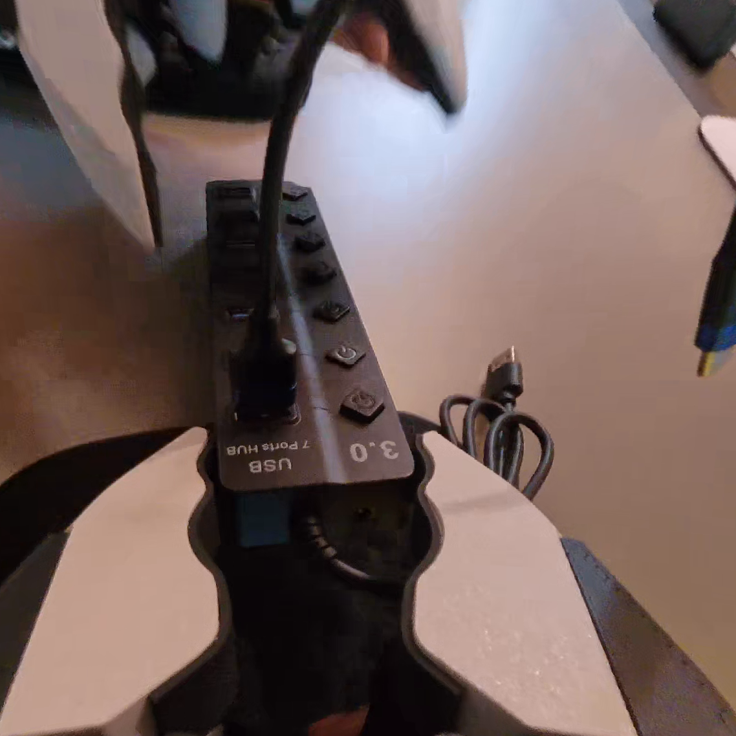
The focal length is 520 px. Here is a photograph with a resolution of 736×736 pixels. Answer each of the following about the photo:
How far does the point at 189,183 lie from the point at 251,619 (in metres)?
0.201

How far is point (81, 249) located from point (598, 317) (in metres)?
0.264

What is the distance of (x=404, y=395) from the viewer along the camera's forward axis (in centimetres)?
23.4

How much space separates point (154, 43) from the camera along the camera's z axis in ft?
0.858

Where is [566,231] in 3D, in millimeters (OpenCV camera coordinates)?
(116, -75, 350)

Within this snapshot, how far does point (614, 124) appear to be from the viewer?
1.468 ft

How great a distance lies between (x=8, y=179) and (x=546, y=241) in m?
0.275

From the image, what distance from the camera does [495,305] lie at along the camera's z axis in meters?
0.289

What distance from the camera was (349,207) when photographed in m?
0.288

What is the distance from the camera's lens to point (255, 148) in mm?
285

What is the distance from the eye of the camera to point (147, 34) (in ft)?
0.847

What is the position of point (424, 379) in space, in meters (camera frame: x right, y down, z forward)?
(0.024, 0.009, 0.243)

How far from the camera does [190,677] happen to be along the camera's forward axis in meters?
0.059

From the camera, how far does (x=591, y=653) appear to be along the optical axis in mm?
69

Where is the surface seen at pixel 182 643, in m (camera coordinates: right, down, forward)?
(-0.026, 0.038, 0.064)
